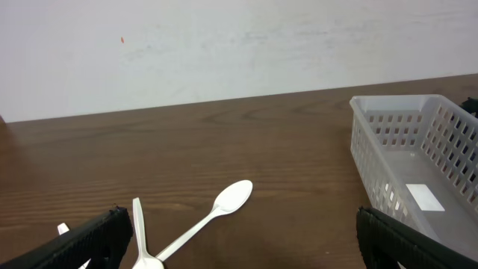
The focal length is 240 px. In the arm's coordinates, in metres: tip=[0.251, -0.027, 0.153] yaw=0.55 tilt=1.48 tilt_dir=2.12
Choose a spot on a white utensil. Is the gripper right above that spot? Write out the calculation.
White utensil: pixel (231, 199)
Where the gripper would land: below the image
Gap right in the image: about -0.022 m
Gap up in the image: about 0.163 m
Image right, in the arm's axes = (cos(yaw), sin(yaw)) = (cos(0.55), sin(0.55)) = (0.853, 0.523)
Image up, in the arm's axes = (-sin(yaw), cos(yaw)) = (-0.523, 0.853)
Move = gap right * image right + gap up * image up = -0.022 * (0.853, 0.523) + 0.163 * (-0.523, 0.853) = (-0.104, 0.128) m
Goal = tip + move = (0.251, -0.027) + (-0.104, 0.128) = (0.147, 0.101) m
Length of the move = sqrt((-0.104)^2 + 0.128^2) = 0.165 m
Lined up (within 0.02 m)? 0.165 >= 0.02, so no
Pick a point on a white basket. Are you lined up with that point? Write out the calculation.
White basket: pixel (414, 148)
Where the gripper would land: below the image
Gap right in the image: about 0.262 m
Gap up in the image: about 0.248 m
Image right, in the arm's axes = (cos(yaw), sin(yaw)) = (cos(0.55), sin(0.55)) = (0.853, 0.523)
Image up, in the arm's axes = (-sin(yaw), cos(yaw)) = (-0.523, 0.853)
Move = gap right * image right + gap up * image up = 0.262 * (0.853, 0.523) + 0.248 * (-0.523, 0.853) = (0.094, 0.349) m
Goal = tip + move = (0.251, -0.027) + (0.094, 0.349) = (0.345, 0.322) m
Length of the move = sqrt(0.094^2 + 0.349^2) = 0.361 m
Lined up (within 0.02 m)? 0.361 >= 0.02, so no
